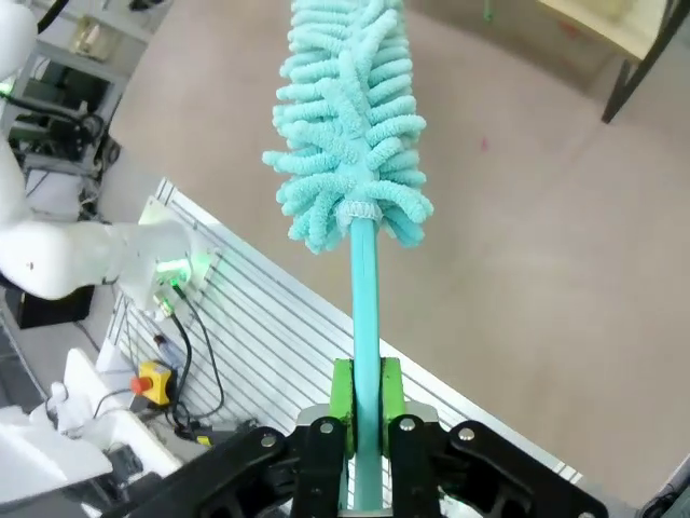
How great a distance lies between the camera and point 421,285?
1.576ft

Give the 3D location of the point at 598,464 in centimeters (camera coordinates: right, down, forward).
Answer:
(34.5, 26.5, 39.9)

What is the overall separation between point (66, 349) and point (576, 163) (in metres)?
2.991

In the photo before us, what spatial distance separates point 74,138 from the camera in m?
1.671

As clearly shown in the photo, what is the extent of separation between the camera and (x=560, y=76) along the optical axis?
402 mm

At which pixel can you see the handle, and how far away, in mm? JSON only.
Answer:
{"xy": [366, 313], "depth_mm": 133}

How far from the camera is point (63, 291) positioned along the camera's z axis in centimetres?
47.3

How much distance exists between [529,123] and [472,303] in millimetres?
237

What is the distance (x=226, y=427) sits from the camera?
0.747 metres

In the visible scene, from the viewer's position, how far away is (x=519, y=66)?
16.52 inches

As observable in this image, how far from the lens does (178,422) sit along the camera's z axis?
79.7 cm

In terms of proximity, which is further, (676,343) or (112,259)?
(112,259)

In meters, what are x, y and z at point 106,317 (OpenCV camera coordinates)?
(-1.412, 0.292, 2.002)

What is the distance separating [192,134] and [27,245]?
1.073 ft

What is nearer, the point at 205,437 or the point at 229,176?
the point at 229,176

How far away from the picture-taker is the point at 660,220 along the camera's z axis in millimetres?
368

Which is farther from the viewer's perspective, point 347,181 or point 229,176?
point 229,176

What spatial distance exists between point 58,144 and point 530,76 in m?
2.236
